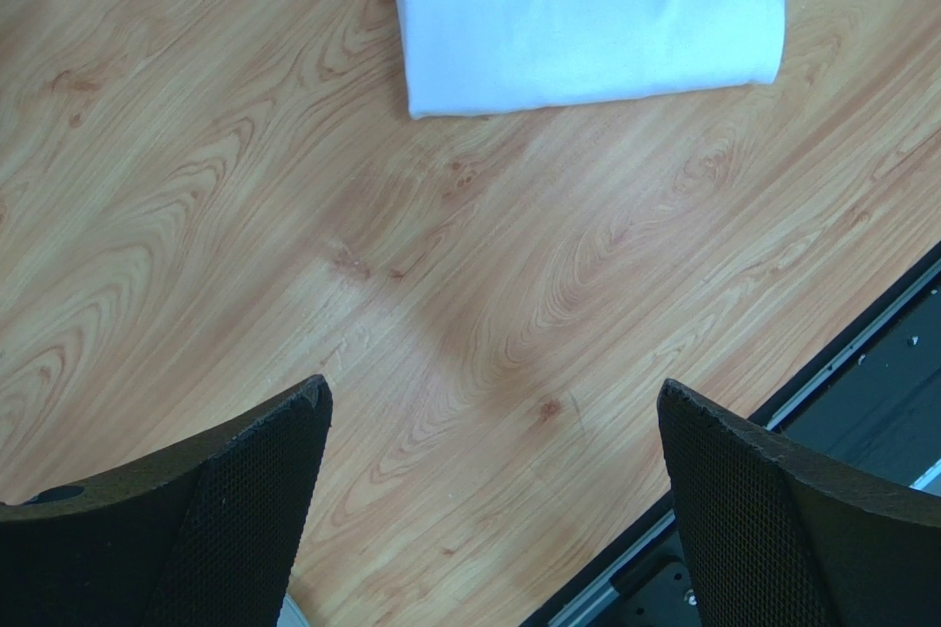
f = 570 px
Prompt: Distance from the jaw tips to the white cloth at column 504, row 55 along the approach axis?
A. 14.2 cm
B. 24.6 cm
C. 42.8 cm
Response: B

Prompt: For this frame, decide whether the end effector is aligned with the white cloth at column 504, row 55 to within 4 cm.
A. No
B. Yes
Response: B

